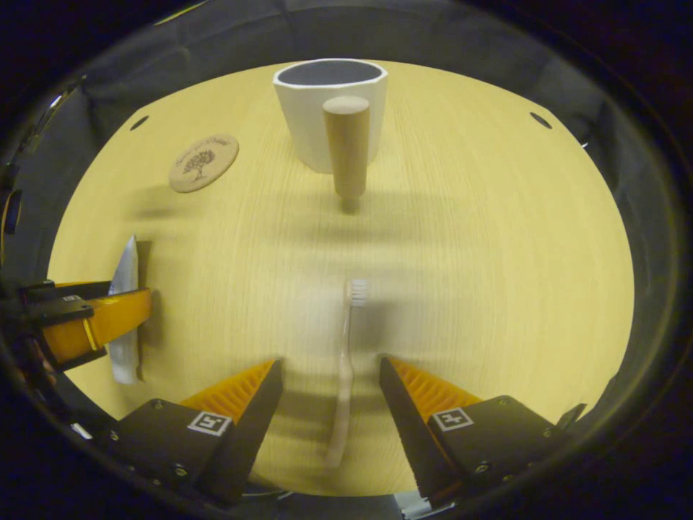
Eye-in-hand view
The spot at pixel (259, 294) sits 0.168 metres from the camera.
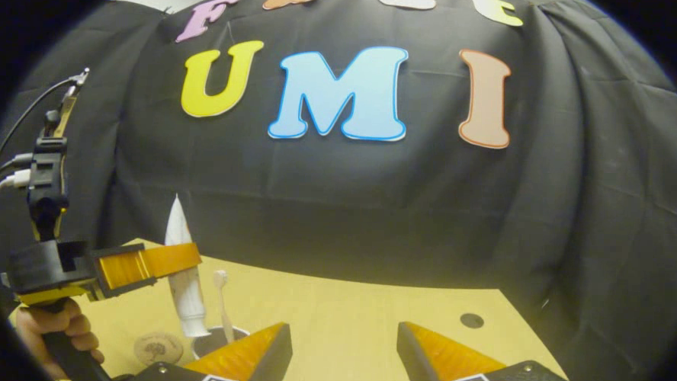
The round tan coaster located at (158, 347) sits 0.212 metres from the camera.
